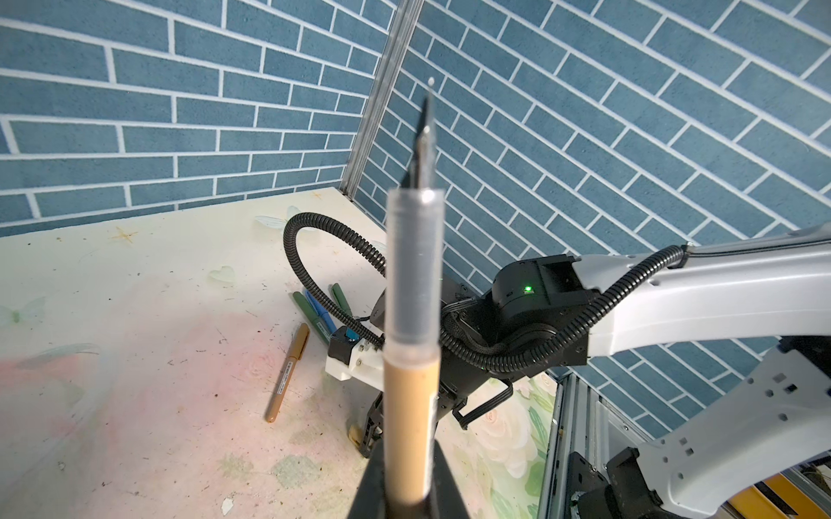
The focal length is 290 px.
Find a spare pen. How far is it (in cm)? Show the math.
Pixel: (288, 373)
Endpoints: (269, 422), (306, 324)
Size in pixels = √((306 - 269)² + (422 - 324)²) = 105 px
Actual size ≈ 13.2 cm
Distance from the camera = focal length · actual size / size in pixels = 290 · 13.2 / 105 = 36.5 cm
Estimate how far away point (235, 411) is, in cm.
33.0
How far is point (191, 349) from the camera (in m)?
0.35
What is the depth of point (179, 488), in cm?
26.8
